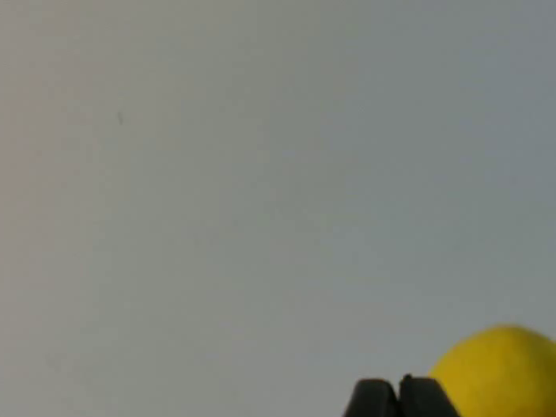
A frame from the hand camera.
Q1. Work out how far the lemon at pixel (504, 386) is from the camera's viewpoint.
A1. About 30.4 cm

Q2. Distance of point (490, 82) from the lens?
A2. About 49.9 cm

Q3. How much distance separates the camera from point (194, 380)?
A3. About 65.8 cm

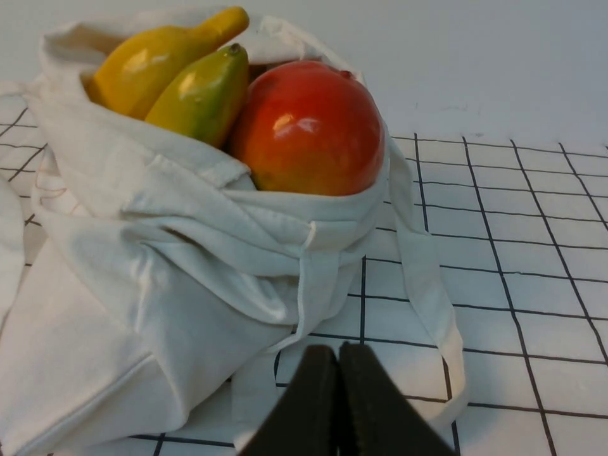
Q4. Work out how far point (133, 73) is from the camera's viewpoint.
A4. About 22.9 cm

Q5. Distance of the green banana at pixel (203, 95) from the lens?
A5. About 21.8 cm

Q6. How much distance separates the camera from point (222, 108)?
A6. About 22.4 cm

